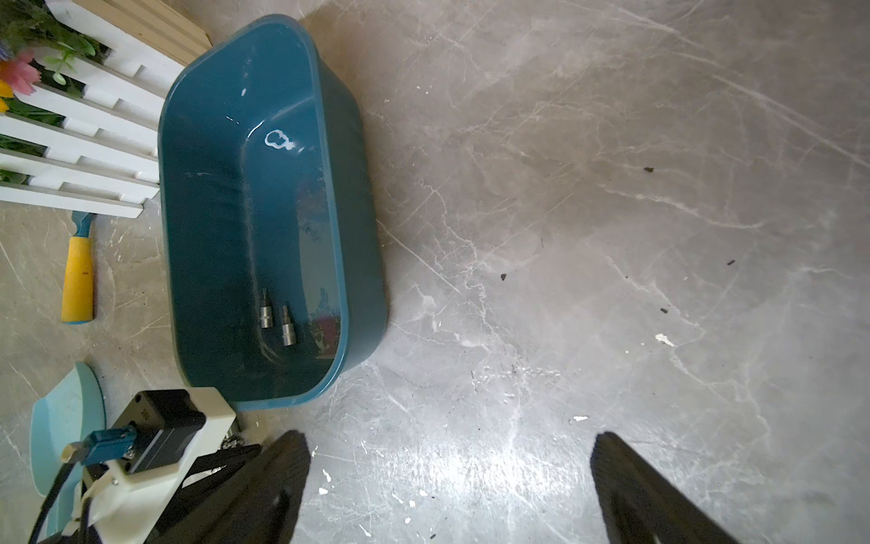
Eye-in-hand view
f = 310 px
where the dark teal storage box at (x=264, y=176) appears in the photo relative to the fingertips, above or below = above
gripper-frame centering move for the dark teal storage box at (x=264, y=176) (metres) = left 0.17, up 0.03
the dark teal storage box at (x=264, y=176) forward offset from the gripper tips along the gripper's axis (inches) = 9
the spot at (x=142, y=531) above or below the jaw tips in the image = below
